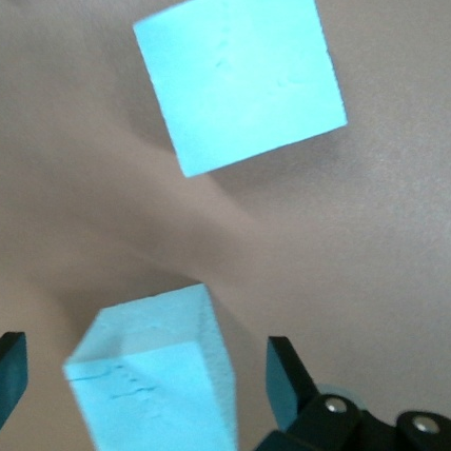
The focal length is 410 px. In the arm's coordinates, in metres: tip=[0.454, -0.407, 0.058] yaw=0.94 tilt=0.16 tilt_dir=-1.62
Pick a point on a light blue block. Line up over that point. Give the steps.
Light blue block: pixel (154, 377)
Where the gripper would land: (152, 341)
Error right in the image: about 0.001 m
Error up in the image: about -0.013 m
Image right, in the arm's axes = (cos(yaw), sin(yaw)) = (cos(0.94), sin(0.94)) = (0.590, 0.808)
Image up, in the arm's axes = (-sin(yaw), cos(yaw)) = (-0.808, 0.590)
Move = error right * image right + error up * image up = 0.001 * (0.590, 0.808) + (-0.013) * (-0.808, 0.590) = (0.011, -0.007) m
Goal = tip + move = (0.454, -0.407) + (0.011, -0.007) = (0.465, -0.414) m
Distance to move = sqrt(0.011^2 + (-0.007)^2) = 0.013 m
Lined up before moving (within 0.02 m)? 0.013 < 0.02, so yes
